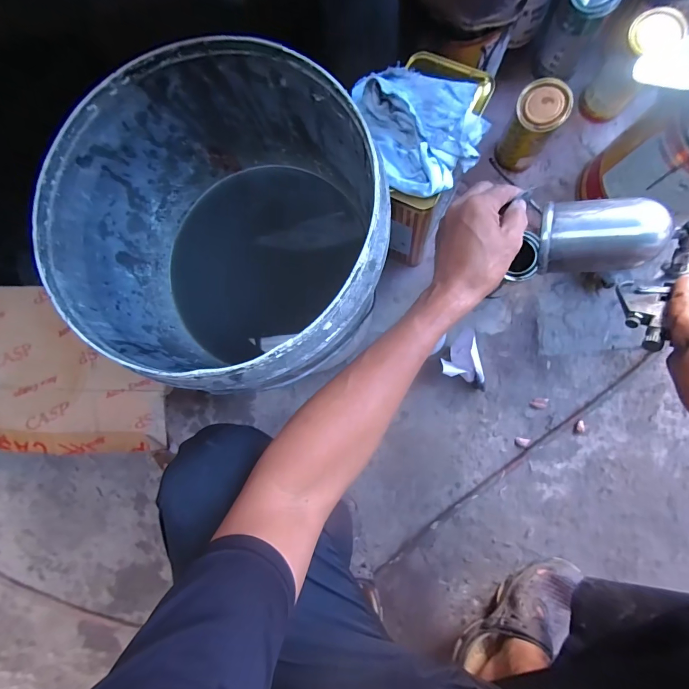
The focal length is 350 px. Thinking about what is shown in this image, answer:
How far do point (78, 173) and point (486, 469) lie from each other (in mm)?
695

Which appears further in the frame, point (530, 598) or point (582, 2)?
point (530, 598)

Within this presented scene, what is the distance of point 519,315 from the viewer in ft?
1.99

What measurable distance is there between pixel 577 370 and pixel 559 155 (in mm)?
375

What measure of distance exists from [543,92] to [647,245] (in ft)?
0.98

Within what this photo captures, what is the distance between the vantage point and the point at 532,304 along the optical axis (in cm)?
60.4

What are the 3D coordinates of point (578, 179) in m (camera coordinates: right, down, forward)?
(0.399, -0.282, 0.593)

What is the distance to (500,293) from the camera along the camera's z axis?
2.000ft

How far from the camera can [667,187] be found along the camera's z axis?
17.24 inches

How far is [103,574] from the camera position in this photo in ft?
2.29

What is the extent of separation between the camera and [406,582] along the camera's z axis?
0.65m

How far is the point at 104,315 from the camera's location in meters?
0.34

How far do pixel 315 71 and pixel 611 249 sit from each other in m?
0.33

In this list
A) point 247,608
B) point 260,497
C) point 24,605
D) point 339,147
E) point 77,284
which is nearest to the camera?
point 247,608

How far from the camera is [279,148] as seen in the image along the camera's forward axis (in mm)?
435

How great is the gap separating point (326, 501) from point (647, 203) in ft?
1.38

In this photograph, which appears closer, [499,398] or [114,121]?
[114,121]

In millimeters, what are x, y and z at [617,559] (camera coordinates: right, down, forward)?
(470, 370, 598)

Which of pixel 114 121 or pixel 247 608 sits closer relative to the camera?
pixel 247 608

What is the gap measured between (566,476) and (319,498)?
518mm

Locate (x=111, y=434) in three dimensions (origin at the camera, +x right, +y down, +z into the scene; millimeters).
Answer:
(-322, 124, 481)

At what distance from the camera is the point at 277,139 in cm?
42.1

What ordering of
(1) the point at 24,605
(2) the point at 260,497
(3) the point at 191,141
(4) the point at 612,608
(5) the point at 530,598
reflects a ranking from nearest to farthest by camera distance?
(2) the point at 260,497
(3) the point at 191,141
(4) the point at 612,608
(5) the point at 530,598
(1) the point at 24,605
